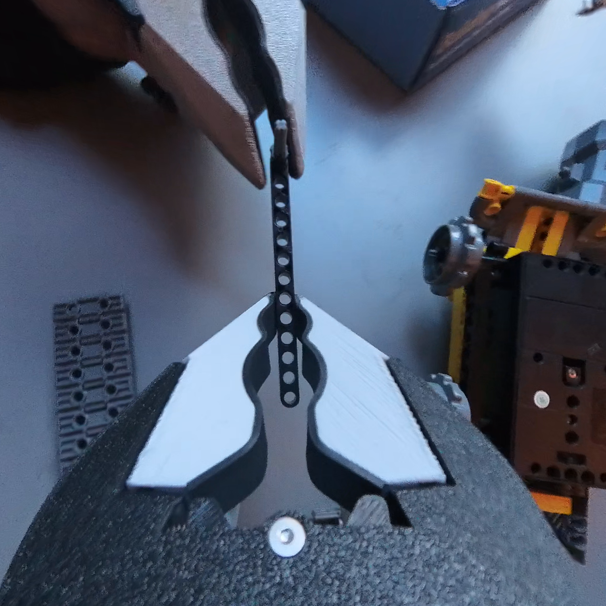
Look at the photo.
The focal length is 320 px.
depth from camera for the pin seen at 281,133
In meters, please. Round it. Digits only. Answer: 0.13
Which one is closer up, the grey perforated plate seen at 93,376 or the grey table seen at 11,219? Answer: grey perforated plate
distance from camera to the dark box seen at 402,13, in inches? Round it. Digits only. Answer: 9
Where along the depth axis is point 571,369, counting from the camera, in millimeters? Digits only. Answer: 150
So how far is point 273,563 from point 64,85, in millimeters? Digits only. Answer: 303
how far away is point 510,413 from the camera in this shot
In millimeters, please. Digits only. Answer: 146
